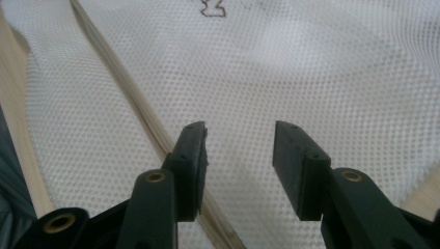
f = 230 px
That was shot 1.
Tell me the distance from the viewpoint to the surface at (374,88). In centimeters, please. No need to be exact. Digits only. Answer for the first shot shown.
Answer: 19
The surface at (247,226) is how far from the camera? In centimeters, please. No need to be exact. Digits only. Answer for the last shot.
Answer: 15
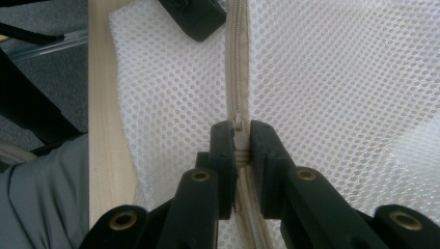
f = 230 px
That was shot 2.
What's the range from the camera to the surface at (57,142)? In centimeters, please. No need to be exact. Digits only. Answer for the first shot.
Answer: 18
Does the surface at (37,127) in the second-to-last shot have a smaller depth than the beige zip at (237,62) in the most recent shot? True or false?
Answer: False.
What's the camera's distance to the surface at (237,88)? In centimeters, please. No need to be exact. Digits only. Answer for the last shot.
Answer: 12
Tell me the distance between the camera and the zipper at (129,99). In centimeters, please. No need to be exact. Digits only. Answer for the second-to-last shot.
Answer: 19
